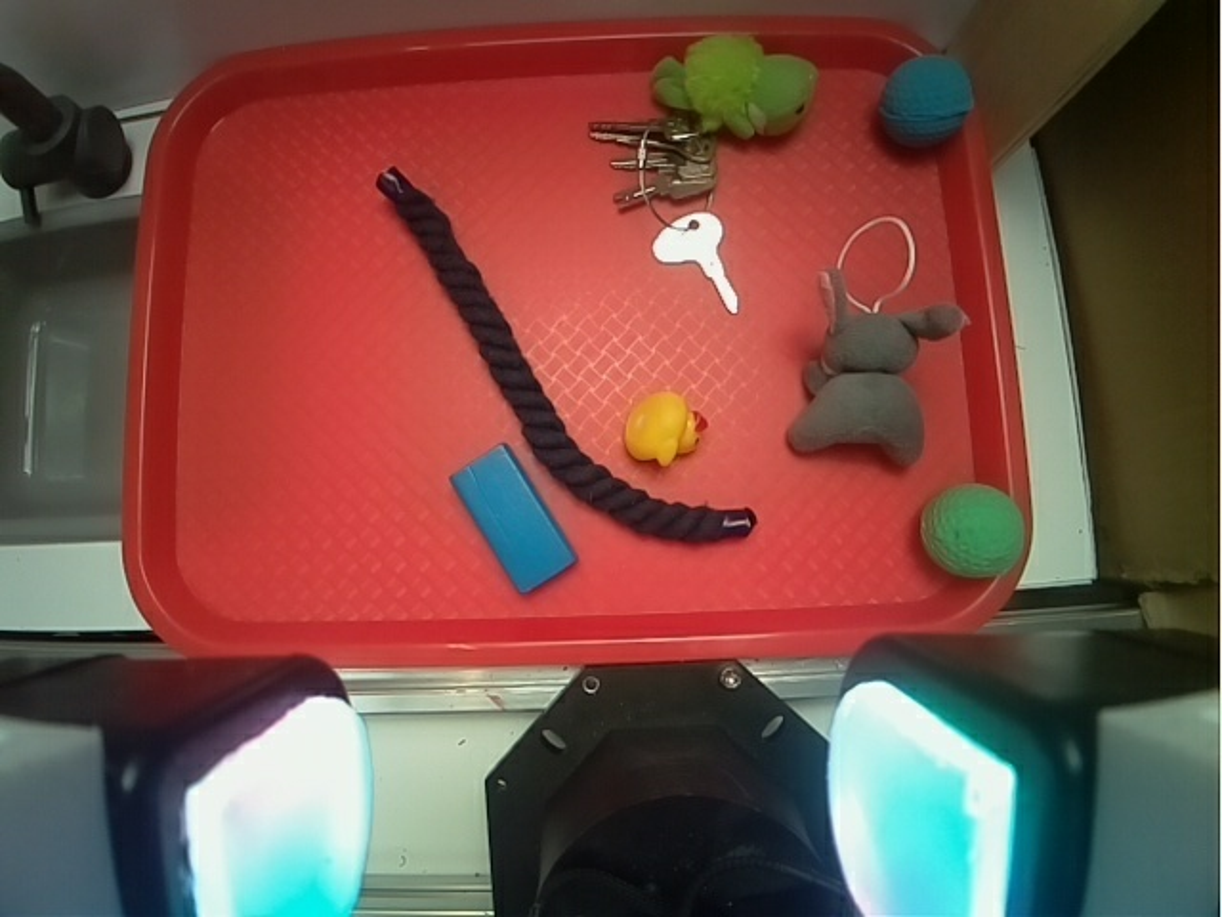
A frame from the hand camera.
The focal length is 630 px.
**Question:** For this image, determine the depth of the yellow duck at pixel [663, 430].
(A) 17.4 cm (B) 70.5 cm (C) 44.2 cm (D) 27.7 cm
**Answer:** D

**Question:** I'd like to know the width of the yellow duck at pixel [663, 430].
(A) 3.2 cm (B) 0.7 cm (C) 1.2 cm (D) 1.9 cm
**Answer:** A

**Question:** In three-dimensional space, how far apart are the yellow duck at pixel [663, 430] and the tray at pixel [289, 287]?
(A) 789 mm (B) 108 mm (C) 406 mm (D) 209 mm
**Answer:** D

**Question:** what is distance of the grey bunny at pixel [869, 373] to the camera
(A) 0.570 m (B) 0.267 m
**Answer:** B

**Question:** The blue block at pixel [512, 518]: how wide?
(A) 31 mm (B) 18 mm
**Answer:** A

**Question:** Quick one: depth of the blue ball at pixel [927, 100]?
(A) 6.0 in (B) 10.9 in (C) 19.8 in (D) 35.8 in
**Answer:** B

